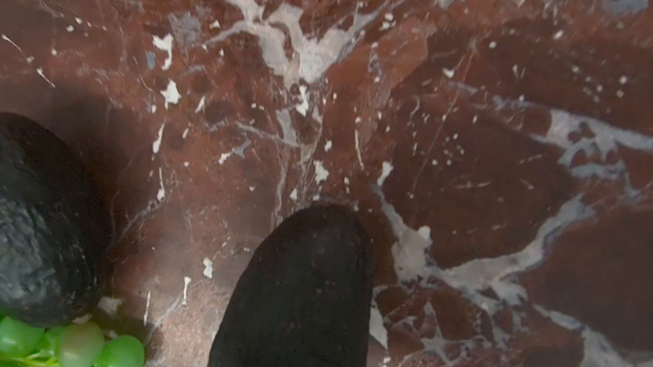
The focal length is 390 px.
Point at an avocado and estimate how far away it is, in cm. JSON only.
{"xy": [289, 346], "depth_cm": 12.1}
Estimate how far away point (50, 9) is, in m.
0.207
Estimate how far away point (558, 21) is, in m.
0.163
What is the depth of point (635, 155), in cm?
15.5
